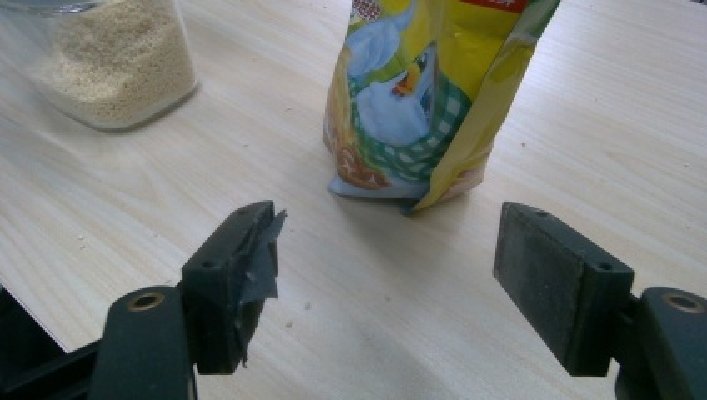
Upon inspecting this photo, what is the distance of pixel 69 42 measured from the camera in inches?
6.71

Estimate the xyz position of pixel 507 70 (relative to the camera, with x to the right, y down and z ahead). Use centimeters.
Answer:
(4.0, -3.3, 9.2)

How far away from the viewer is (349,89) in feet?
0.485

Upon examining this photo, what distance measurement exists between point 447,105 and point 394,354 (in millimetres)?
92

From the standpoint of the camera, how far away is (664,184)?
204 millimetres

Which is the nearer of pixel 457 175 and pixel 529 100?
pixel 457 175

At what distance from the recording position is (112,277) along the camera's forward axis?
149mm

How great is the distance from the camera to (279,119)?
217mm

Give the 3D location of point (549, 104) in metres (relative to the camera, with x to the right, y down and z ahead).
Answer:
(0.133, -0.065, 0.244)

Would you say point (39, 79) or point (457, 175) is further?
point (39, 79)

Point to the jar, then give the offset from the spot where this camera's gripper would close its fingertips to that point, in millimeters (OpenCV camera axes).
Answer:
(107, 65), offset (-133, -75, 70)

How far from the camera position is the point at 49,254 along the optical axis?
153 mm

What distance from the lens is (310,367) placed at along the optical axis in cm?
13.2

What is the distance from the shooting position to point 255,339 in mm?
137

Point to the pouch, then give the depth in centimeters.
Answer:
(417,100), 12.0 centimeters

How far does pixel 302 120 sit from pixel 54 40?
12.3cm

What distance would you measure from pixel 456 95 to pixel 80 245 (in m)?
0.165

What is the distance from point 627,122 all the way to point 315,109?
206 millimetres

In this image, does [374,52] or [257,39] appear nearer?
[374,52]
